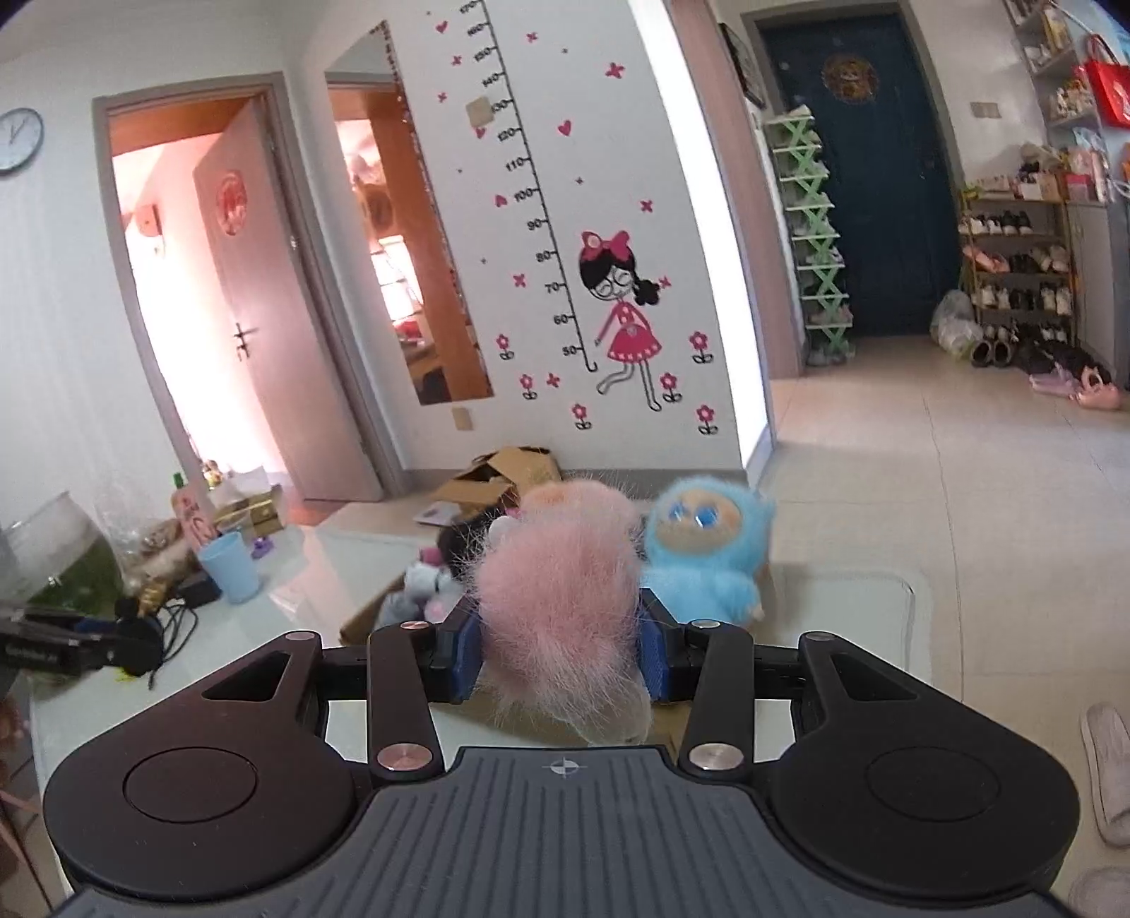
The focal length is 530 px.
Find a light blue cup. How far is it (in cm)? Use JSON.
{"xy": [225, 559], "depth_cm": 61.2}
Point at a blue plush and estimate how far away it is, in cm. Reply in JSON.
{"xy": [708, 527], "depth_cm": 33.4}
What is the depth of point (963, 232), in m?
1.786
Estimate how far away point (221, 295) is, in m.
2.323
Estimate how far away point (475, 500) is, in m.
1.548
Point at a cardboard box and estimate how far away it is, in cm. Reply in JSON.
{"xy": [503, 476], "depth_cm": 155.8}
